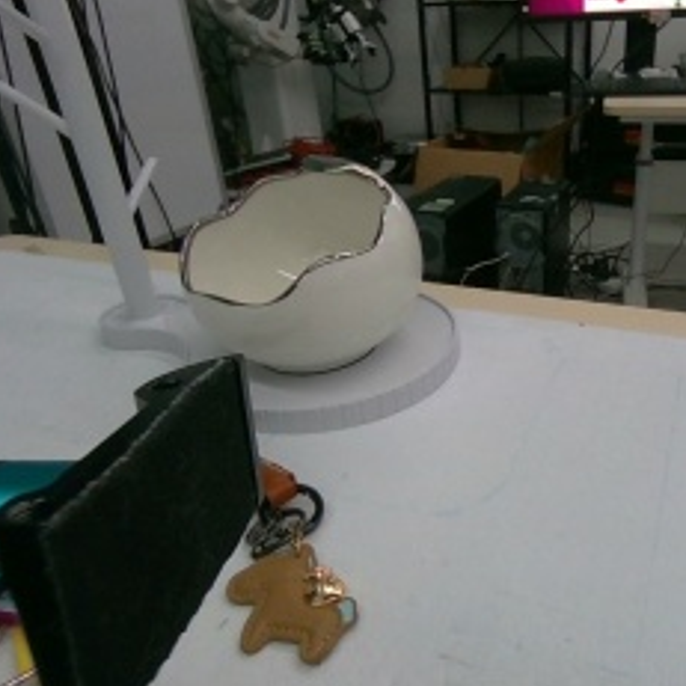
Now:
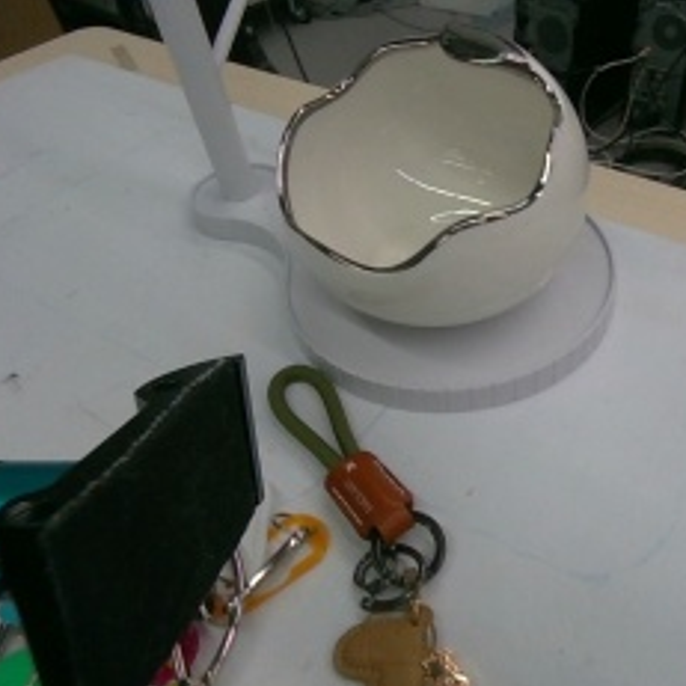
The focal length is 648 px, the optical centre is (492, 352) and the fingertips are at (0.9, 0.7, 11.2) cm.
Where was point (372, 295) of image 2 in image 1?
[258, 338]
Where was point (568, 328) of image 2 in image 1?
[420, 361]
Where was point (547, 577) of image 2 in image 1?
[410, 516]
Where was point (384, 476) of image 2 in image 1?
[271, 464]
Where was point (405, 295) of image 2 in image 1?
[284, 333]
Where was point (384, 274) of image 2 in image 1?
[265, 308]
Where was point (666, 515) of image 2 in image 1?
[504, 468]
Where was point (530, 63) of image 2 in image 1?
[365, 171]
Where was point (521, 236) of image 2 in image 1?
[370, 273]
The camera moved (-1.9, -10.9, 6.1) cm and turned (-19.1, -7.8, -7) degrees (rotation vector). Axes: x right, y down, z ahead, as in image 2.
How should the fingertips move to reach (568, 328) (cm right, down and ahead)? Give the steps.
Match in image 1: (420, 361)
Lens distortion: small
Corrected for the turn = (420, 361) rotated by (19.1, 7.8, 7) degrees = (521, 135)
Disparity in y = 135 - 328 = -193 px
Pixels from centre = 135 - 352 = -217 px
Depth = (focal length * move down - pixels from centre * move ahead) / disparity = (648 * (-10.9) - (-217) * 6.1) / (-193) = (-7063.2 - (-1323.7)) / (-193) = -5739.5 / (-193) = 29.7 cm
Right of the camera = (x - centre x) * depth / focal length = (568 - 492) * 29.7 / 648 = 3.5 cm
Down from the camera = (y - centre y) * depth / focal length = (328 - 352) * 29.7 / 648 = -1.1 cm
From the fingertips = (right, down, depth) - fingertips = (3.5, -1.1, 29.7) - (0.9, 0.7, 11.2) = (2.6, -1.8, 18.5) cm
Between the fingers? no
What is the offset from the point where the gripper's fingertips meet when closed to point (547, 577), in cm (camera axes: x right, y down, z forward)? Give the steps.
Match in image 1: (410, 516)
Lens distortion: small
Corrected for the turn = (410, 516) rotated by (19.1, 7.8, 7) degrees = (495, 291)
Disparity in y = 291 - 577 = -286 px
Pixels from centre = 291 - 352 = -61 px
Depth = (focal length * move down - pixels from centre * move ahead) / disparity = (648 * (-10.9) - (-61) * 6.1) / (-286) = (-7063.2 - (-372.1)) / (-286) = -6691.1 / (-286) = 23.4 cm
Right of the camera = (x - centre x) * depth / focal length = (547 - 492) * 23.4 / 648 = 2.0 cm
Down from the camera = (y - centre y) * depth / focal length = (577 - 352) * 23.4 / 648 = 8.1 cm
From the fingertips = (right, down, depth) - fingertips = (2.0, 8.1, 23.4) - (0.9, 0.7, 11.2) = (1.1, 7.4, 12.2) cm
Between the fingers? no
